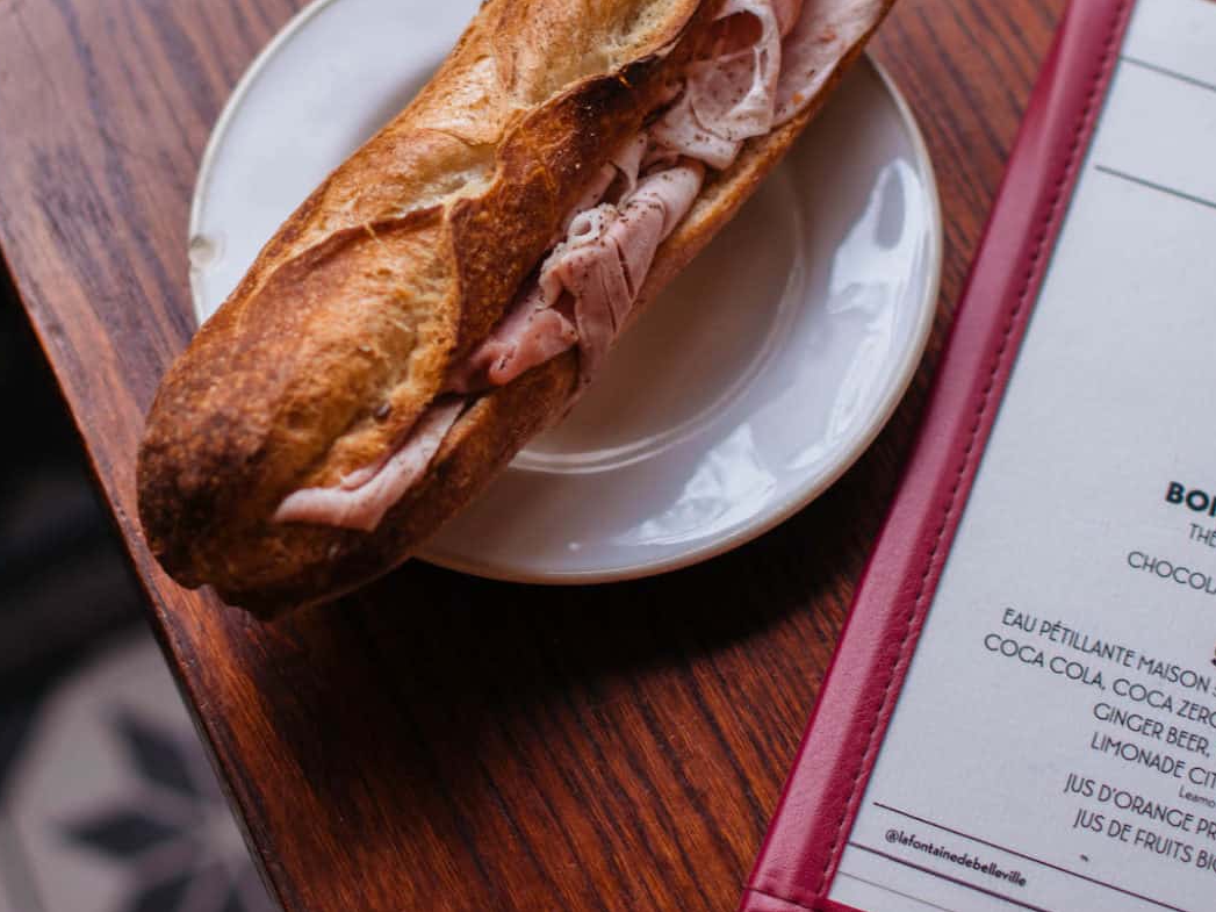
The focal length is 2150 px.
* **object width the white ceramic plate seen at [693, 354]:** 18 cm.
